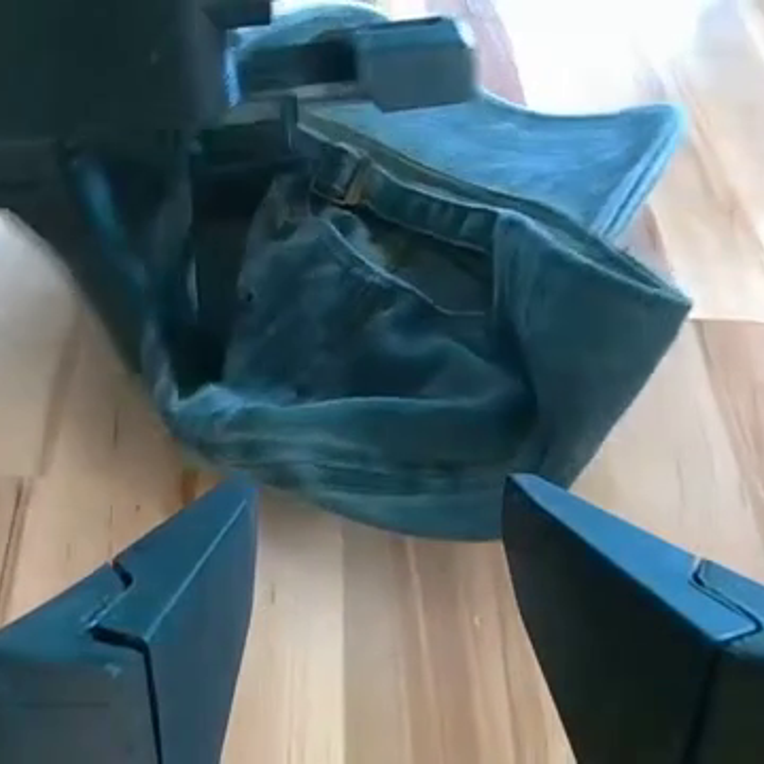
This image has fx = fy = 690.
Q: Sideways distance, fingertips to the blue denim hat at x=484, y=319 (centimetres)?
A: 4.1 cm to the right.
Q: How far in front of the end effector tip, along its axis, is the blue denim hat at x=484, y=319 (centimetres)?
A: About 13.1 cm.
